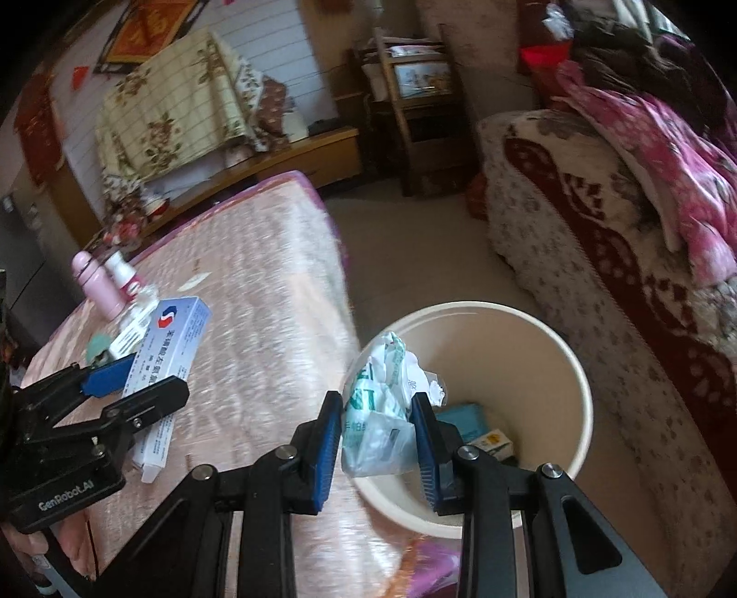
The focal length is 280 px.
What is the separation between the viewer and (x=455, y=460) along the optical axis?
0.240 ft

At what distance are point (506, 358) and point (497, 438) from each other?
0.154m

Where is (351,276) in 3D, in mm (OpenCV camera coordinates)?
(-82, -176, 1038)

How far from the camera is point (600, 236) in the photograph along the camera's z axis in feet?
1.149

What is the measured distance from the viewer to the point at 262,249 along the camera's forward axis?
38.5 cm

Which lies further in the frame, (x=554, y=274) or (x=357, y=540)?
(x=554, y=274)

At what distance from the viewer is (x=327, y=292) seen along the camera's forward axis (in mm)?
410

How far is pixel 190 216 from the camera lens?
4.204ft

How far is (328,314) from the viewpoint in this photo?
359 millimetres

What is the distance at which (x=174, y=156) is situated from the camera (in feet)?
3.610

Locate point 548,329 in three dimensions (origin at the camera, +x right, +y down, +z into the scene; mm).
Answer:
(201, 6, 280)

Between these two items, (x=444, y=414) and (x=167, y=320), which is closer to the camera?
(x=167, y=320)

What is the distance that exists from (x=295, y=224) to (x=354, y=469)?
0.412m

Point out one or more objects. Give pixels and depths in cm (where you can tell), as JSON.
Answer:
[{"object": "pink bottle", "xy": [95, 285]}, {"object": "white bottle", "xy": [122, 274]}, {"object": "sofa", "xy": [576, 230], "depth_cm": 40.7}, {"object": "blue packet", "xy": [465, 421], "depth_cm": 44.5}]

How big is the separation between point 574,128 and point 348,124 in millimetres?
1392

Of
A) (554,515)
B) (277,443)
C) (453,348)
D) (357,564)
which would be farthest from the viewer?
(453,348)

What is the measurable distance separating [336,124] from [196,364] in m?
1.594

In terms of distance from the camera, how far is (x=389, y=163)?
58.89 inches
